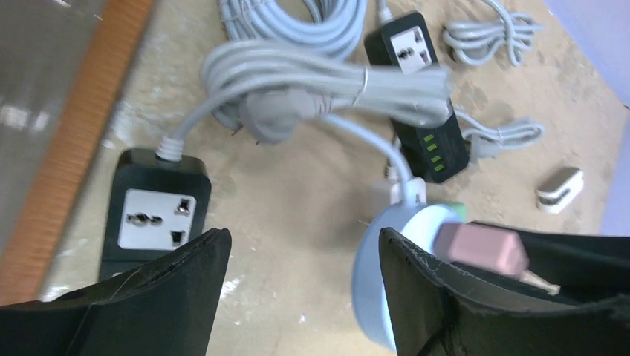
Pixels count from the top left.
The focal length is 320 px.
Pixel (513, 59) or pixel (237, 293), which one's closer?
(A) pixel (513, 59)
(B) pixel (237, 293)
B

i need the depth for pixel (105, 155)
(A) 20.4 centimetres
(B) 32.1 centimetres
A

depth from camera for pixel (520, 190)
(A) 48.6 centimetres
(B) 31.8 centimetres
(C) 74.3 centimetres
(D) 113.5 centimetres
A

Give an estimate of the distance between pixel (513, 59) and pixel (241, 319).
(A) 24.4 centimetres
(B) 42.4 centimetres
B

